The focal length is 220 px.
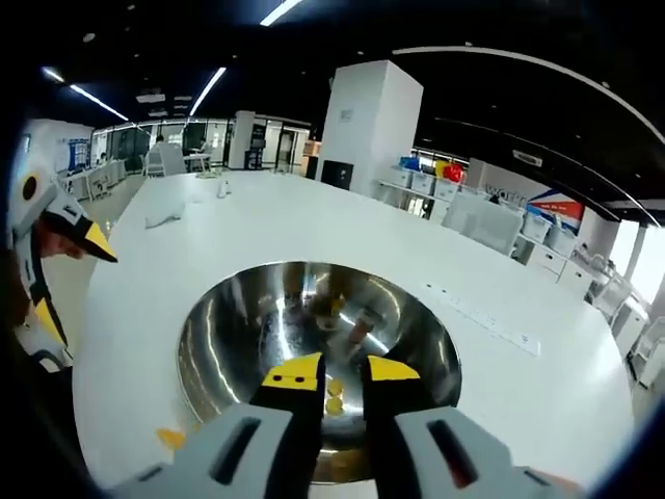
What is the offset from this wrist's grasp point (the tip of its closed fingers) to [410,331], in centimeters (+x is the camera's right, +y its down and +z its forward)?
(5.0, 1.7, 5.3)

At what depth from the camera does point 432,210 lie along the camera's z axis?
2241 mm

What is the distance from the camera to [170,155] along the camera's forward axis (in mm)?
1484

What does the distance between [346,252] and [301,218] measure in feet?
0.783

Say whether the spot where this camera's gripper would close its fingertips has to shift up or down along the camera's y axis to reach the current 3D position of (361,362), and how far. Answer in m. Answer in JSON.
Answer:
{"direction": "down", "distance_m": 0.047}

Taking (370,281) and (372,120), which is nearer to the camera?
(370,281)

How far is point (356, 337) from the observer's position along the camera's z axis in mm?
194

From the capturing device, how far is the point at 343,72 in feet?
8.540

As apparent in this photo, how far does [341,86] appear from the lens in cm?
268.8

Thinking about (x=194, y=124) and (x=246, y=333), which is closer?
(x=246, y=333)

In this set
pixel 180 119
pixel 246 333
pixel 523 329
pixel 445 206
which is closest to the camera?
pixel 246 333

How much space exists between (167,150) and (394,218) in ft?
7.141

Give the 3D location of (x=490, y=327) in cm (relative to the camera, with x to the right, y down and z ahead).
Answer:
(26.6, 14.0, 31.0)

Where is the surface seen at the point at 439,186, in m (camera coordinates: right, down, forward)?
(1.051, -0.694, 2.166)

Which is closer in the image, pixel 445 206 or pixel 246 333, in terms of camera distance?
pixel 246 333

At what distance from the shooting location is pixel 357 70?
241.9cm

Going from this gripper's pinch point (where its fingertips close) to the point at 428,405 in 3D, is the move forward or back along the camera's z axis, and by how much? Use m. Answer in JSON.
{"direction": "back", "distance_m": 0.070}

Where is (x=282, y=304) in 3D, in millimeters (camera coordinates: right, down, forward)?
(-58, 51, 197)

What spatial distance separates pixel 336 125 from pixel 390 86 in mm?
999

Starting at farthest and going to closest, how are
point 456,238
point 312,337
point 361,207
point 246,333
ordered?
point 361,207 → point 456,238 → point 312,337 → point 246,333

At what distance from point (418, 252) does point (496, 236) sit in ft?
2.819

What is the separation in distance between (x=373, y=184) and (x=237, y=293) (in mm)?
2805

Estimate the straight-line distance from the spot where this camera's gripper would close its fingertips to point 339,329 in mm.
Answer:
76

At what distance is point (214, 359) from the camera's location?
0.120 m

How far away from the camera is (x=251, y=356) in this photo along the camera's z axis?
0.151 meters

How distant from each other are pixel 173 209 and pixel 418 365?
2.413 ft

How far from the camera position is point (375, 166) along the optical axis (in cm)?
269.3
